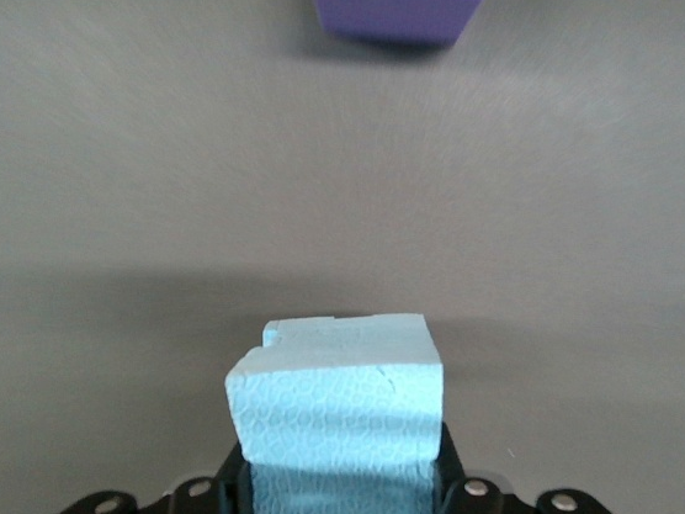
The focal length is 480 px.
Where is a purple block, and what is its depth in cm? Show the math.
Pixel: (388, 14)
Edge pixels: (319, 15), (471, 15)
Size in pixels = 471 - 319 = 152 px
Physical size ~ 6.2 cm
Depth = focal length * physical size / size in pixels = 480 * 6.2 / 152 = 19.6 cm
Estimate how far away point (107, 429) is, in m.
0.26
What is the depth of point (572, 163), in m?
0.23
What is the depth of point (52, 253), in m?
0.24
